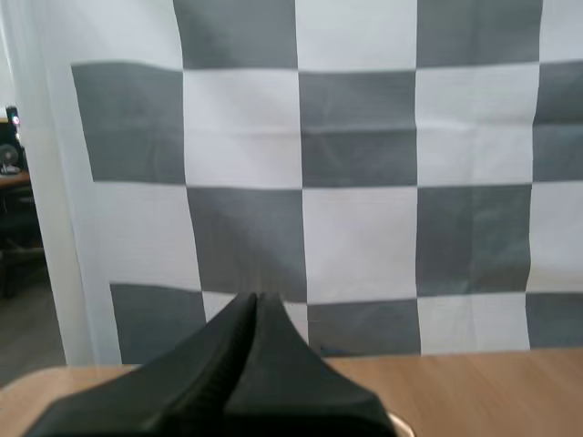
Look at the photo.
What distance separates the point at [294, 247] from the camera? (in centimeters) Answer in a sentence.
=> Relative to the camera, the point at [294, 247] sits at a depth of 49 cm.
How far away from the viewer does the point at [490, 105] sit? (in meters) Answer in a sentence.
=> The estimated depth of the point at [490, 105] from the camera is 0.47 m.
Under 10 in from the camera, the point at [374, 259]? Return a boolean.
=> false
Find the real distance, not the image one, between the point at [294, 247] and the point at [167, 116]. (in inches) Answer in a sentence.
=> The distance from the point at [294, 247] to the point at [167, 116] is 10 in.
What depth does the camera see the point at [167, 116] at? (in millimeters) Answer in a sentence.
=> Measured from the camera, the point at [167, 116] is 469 mm away.
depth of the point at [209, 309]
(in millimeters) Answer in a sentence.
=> The range from the camera to the point at [209, 309] is 519 mm.
